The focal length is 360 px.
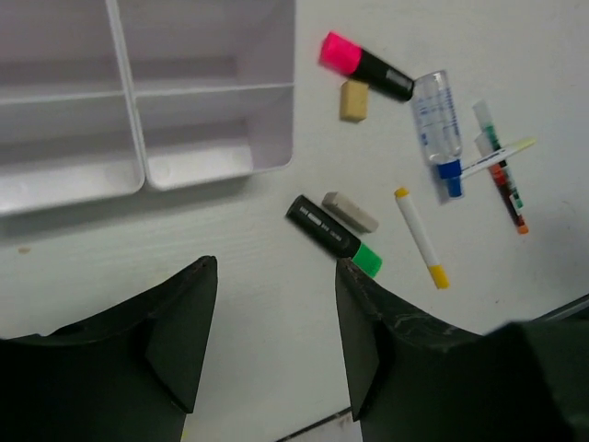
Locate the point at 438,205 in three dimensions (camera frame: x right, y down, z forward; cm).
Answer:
(16.5, -2.1, 39.4)

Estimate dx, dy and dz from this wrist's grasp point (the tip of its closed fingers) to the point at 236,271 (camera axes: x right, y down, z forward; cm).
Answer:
(-3.7, 2.2, 15.2)

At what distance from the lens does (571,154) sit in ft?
1.630

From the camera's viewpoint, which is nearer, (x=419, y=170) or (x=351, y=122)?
(x=351, y=122)

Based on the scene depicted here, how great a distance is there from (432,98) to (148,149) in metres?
0.272

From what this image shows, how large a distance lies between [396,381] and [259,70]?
9.58 inches

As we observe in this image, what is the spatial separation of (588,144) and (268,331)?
21.00 inches

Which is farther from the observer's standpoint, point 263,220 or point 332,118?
point 332,118

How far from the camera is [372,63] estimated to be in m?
0.333

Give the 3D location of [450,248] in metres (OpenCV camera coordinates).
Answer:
(0.183, 0.026, 0.403)

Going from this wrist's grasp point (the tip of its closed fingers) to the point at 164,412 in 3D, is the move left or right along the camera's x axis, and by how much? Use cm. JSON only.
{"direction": "left", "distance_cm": 2.5}

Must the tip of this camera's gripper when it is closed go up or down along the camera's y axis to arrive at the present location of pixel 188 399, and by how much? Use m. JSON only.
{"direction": "down", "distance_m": 0.036}

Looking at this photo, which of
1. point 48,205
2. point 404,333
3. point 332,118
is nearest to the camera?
point 404,333

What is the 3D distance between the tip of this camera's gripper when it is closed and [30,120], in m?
0.155

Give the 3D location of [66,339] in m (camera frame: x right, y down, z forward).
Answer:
(-0.040, 0.021, 0.064)

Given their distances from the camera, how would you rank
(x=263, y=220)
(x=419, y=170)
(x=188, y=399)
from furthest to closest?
(x=419, y=170) > (x=263, y=220) > (x=188, y=399)

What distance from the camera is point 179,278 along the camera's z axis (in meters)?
0.116

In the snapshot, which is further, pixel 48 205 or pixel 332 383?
pixel 332 383

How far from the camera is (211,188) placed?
0.951ft

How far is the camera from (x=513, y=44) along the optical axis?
0.439 metres

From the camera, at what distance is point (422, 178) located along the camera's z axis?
0.383 metres

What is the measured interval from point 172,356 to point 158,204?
199 mm

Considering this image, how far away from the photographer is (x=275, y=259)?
31.5cm

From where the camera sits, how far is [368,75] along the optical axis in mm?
336

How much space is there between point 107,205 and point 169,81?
0.341 feet

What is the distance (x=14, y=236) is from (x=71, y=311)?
0.206ft

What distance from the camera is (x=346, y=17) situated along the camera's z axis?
33.9cm
